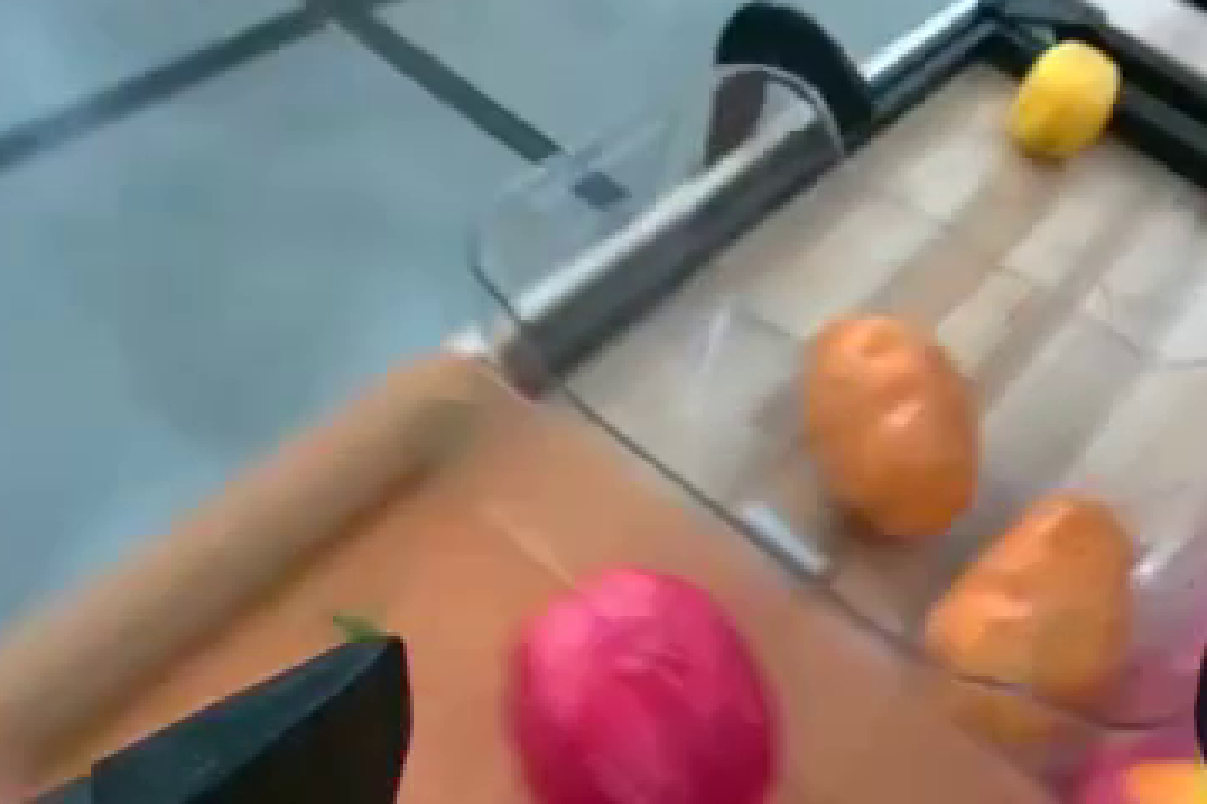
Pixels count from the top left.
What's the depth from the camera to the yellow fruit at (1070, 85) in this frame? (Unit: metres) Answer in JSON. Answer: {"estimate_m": 0.565}
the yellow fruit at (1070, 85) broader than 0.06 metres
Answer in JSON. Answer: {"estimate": false}
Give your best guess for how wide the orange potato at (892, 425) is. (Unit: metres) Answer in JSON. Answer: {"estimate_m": 0.063}
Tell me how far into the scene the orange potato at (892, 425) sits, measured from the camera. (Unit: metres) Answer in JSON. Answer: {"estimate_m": 0.391}
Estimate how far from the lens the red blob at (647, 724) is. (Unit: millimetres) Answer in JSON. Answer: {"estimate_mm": 293}
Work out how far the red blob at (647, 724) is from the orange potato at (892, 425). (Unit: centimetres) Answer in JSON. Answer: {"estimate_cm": 15.5}
